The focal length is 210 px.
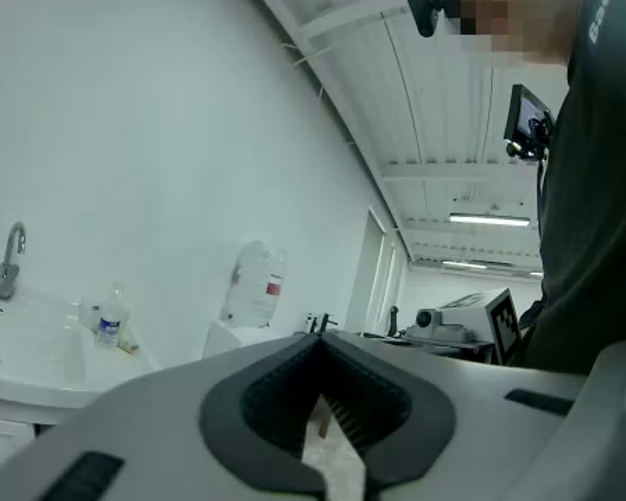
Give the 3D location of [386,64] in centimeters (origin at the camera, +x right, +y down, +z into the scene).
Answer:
(58.7, -148.8, 126.2)

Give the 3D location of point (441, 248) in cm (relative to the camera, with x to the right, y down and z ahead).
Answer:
(280.0, -0.9, 413.9)

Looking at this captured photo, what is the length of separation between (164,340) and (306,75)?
2.063 metres

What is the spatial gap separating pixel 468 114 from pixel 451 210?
6.017ft

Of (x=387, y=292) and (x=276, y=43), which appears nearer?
(x=276, y=43)

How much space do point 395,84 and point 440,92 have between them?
0.396 meters

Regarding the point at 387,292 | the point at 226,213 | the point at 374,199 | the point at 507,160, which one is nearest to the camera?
the point at 226,213

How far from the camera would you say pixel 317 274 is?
1.853 metres

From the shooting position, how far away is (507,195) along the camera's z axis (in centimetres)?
212.4

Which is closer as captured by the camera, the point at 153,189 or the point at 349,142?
the point at 153,189

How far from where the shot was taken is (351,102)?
1.736 meters

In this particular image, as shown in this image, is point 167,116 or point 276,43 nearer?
point 167,116

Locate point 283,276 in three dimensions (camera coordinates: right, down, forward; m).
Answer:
(-0.162, 0.141, 1.134)

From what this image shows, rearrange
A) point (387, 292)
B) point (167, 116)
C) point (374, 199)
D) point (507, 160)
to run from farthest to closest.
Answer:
point (387, 292)
point (374, 199)
point (507, 160)
point (167, 116)

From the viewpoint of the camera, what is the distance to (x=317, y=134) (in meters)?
1.633

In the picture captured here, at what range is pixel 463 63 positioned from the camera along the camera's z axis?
3.301 feet

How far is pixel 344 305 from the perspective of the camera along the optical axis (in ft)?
7.738

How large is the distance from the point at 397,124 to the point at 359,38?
0.939 metres

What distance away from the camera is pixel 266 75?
1092mm

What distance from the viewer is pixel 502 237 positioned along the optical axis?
2.943m

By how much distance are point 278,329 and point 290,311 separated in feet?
0.526

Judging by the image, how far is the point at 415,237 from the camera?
13.199 ft

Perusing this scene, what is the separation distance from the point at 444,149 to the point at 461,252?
2891 millimetres
